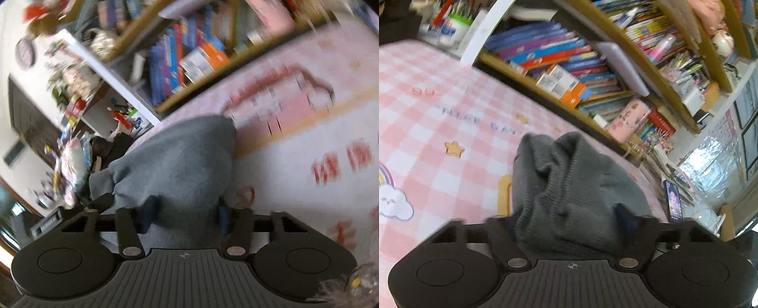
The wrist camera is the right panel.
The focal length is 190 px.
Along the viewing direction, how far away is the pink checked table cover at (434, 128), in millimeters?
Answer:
About 182 mm from the camera.
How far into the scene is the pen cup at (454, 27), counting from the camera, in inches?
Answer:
Estimated at 14.6 in.
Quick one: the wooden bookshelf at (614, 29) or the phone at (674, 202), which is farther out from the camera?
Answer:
Looks like the phone.
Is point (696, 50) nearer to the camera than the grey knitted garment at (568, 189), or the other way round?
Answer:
the grey knitted garment at (568, 189)
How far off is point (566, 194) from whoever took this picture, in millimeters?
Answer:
Roughly 104 mm from the viewpoint.
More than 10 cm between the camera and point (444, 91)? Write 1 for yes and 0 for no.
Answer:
1
